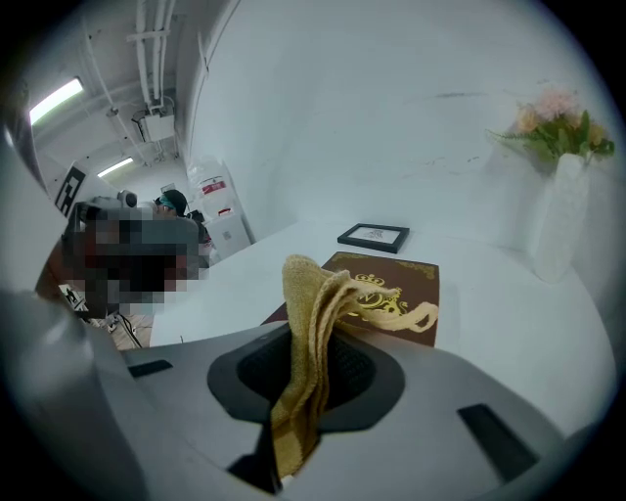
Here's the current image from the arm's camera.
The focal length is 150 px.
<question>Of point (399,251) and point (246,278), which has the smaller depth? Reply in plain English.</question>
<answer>Between point (399,251) and point (246,278), the one more in the foreground is point (399,251).</answer>
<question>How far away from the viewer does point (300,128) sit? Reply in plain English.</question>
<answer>From the lens, point (300,128) is about 428 mm away.</answer>
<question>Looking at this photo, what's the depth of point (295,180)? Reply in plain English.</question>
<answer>The z-distance from the camera to point (295,180) is 566 mm.</answer>
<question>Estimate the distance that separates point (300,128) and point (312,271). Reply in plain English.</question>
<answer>Going straight from point (300,128) to point (312,271) covers 537 mm.</answer>
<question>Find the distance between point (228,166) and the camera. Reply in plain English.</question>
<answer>From the lens, point (228,166) is about 1014 mm away.</answer>
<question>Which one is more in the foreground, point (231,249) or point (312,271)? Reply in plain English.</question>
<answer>Depth-wise, of point (231,249) and point (312,271), the nearer is point (312,271).</answer>
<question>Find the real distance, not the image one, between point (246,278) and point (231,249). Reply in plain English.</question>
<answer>The Euclidean distance from point (246,278) to point (231,249) measures 970 mm.</answer>
